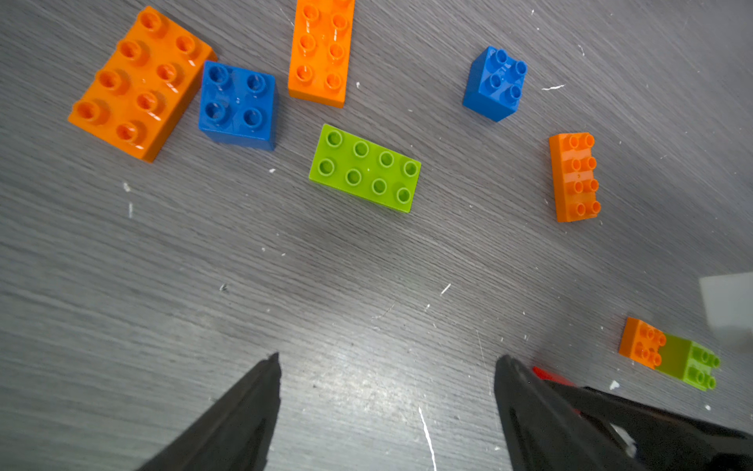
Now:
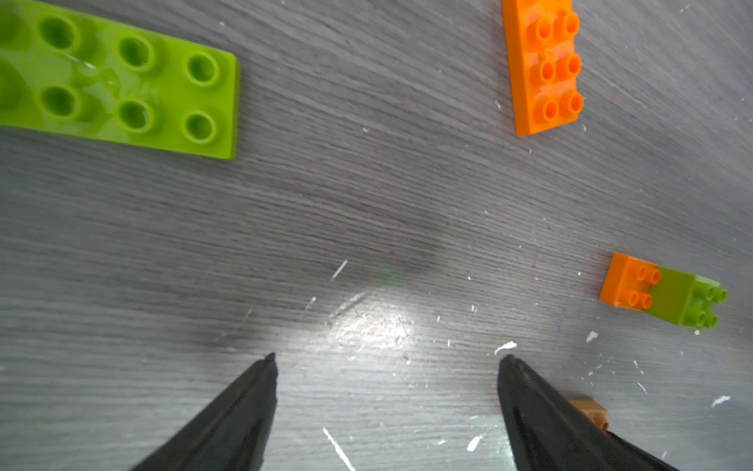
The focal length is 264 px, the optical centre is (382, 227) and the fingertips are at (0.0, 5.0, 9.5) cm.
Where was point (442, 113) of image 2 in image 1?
[513, 202]
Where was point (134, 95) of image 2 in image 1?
[381, 177]
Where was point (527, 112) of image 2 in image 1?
[565, 208]
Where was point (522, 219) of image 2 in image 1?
[560, 277]
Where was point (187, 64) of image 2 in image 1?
[405, 166]
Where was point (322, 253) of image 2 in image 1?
[437, 276]
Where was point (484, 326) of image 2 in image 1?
[532, 353]
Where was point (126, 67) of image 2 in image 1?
[381, 166]
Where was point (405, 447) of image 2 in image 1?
[470, 443]
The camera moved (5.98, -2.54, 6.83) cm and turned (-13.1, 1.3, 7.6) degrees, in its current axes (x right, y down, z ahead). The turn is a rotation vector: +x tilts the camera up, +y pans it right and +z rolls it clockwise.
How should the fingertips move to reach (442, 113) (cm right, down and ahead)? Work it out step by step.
In image 1: (513, 202)
Lens distortion: small
Without the rotation = (513, 202) rotated by (13.1, -1.3, -7.6) degrees = (504, 121)
Shift in x = 504 − 442 = 62 px
Pixels from centre = 504 − 382 = 122 px
Depth = (focal length × move right − pixels from centre × move ahead) / shift = (264 × 5.98 − 122 × 6.83) / 62 = (1578.72 − 833.26) / 62 = 745.46 / 62 = 12.0 cm
Right of the camera ≈ 2.7 cm
Down from the camera ≈ -4.9 cm
Offset = (right, down, depth) − fingertips = (2.7, -4.9, 12.0) − (0.0, 5.0, 9.5) = (2.7, -9.9, 2.5) cm
Between the fingers? no
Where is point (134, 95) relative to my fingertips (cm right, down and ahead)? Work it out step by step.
In image 1: (381, 177)
Lens distortion: small
Without the rotation = (381, 177) rotated by (13.1, -1.3, -7.6) degrees = (363, 112)
Shift in x = 363 − 134 = 229 px
Pixels from centre = 363 − 382 = -19 px
Depth = (focal length × move right − pixels from centre × move ahead) / shift = (264 × 5.98 − (-19) × 6.83) / 229 = (1578.72 − (-129.77)) / 229 = 1708.49 / 229 = 7.5 cm
Right of the camera ≈ -7.1 cm
Down from the camera ≈ -3.5 cm
Offset = (right, down, depth) − fingertips = (-7.1, -3.5, 7.5) − (0.0, 5.0, 9.5) = (-7.1, -8.5, -2.0) cm
Between the fingers? no
